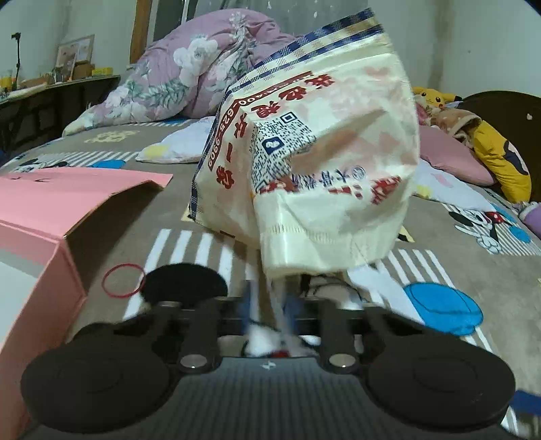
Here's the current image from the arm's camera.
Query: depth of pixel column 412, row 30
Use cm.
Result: Approximately 123.7 cm.
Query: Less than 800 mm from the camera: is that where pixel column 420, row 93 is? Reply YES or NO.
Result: NO.
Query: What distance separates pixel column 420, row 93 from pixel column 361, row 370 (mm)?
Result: Approximately 1979 mm.
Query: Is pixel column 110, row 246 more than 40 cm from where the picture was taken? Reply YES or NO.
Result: NO.
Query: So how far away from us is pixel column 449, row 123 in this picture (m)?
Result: Approximately 1.033 m.
